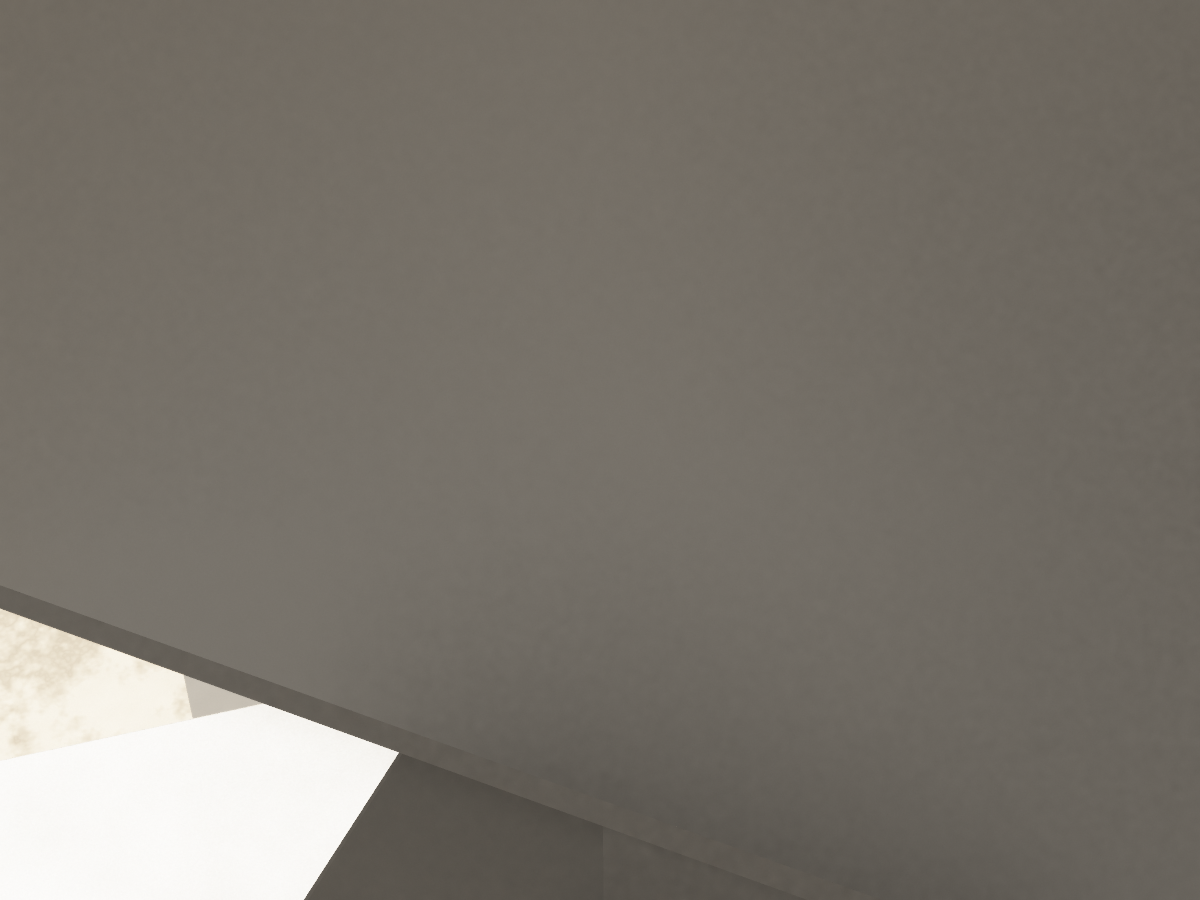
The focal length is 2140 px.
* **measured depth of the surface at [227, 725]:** 25.5 inches
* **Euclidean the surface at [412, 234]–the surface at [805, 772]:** 6.0 inches
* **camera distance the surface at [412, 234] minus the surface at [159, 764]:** -8.6 inches
